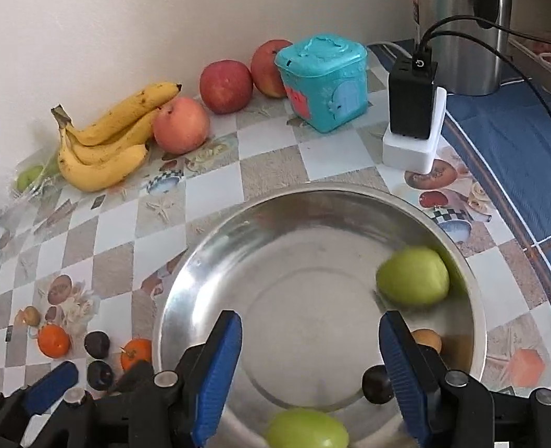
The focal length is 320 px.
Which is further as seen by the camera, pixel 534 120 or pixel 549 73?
pixel 549 73

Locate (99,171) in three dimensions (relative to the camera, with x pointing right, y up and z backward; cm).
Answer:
(-24.6, 7.4, -39.3)

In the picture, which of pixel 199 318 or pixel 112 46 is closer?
pixel 199 318

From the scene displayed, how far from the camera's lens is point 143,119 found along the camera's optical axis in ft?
1.345

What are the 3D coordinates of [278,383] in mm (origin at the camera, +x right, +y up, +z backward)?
(0, -115, -211)

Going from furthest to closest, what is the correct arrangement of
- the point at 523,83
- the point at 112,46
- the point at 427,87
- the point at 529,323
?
the point at 112,46 → the point at 523,83 → the point at 427,87 → the point at 529,323

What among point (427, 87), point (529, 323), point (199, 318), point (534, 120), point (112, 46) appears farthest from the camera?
point (112, 46)

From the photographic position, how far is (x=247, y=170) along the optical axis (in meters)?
0.342

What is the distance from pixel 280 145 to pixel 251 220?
0.397 ft

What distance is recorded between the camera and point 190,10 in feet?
1.244

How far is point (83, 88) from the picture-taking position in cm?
43.0

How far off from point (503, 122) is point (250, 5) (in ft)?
1.231

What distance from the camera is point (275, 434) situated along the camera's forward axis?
0.513 ft

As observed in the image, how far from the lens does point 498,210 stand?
0.234 metres

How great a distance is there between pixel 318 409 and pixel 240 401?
5.8cm

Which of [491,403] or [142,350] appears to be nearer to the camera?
[491,403]

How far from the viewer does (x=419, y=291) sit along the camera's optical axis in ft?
0.640

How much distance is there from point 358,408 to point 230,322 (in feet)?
0.449

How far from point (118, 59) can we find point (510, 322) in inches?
22.99

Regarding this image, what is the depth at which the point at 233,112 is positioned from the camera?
425 mm

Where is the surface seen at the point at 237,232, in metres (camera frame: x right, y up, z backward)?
(-0.032, -0.007, -0.270)

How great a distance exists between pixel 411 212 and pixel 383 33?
0.374 meters

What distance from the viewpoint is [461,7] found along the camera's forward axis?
25.8 centimetres
